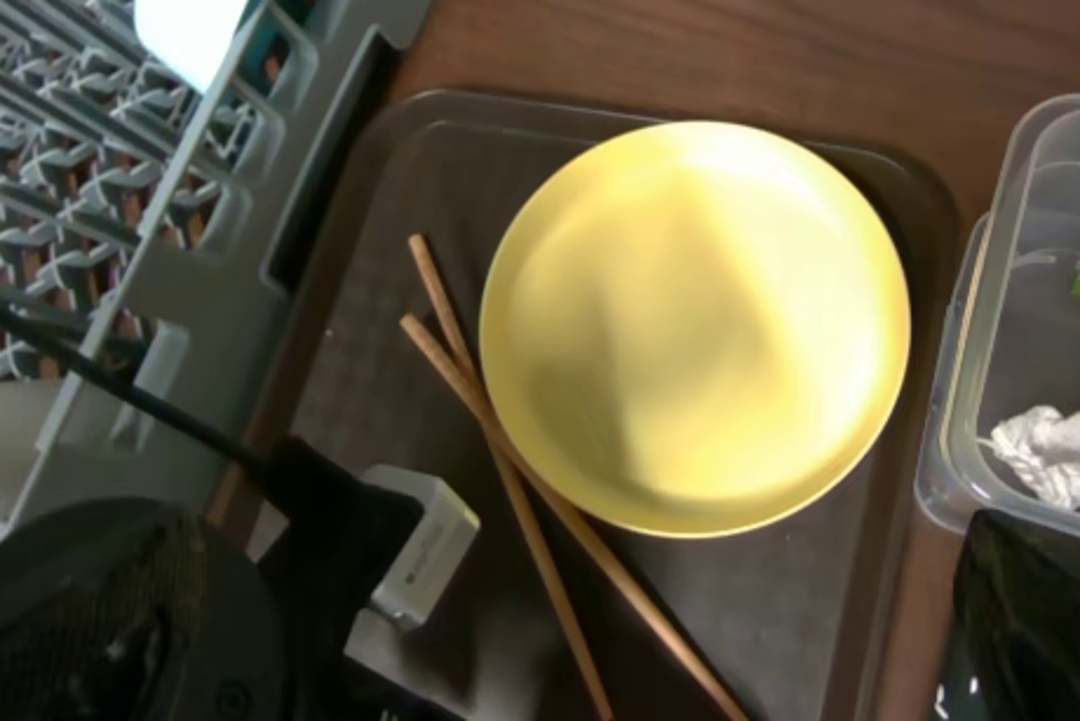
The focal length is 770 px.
- How much is the width of the plate located at [696, 320]?
- Approximately 18.6 centimeters.
